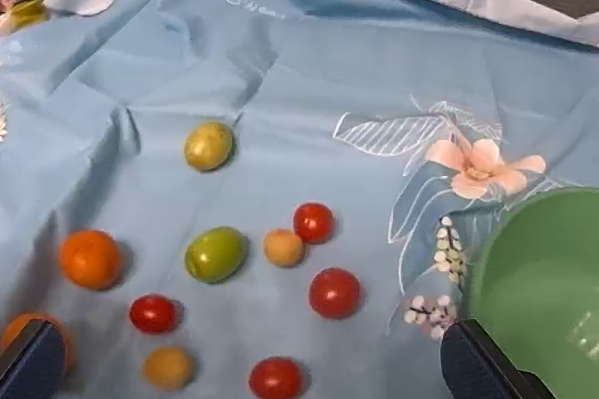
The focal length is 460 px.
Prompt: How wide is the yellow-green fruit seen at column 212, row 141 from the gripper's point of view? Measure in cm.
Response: 3.7 cm.

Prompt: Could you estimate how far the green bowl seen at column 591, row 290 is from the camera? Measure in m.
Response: 0.252 m.

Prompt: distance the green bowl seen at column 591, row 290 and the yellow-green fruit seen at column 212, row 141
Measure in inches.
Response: 12.2 in.

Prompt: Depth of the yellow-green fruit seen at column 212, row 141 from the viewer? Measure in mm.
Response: 364 mm.

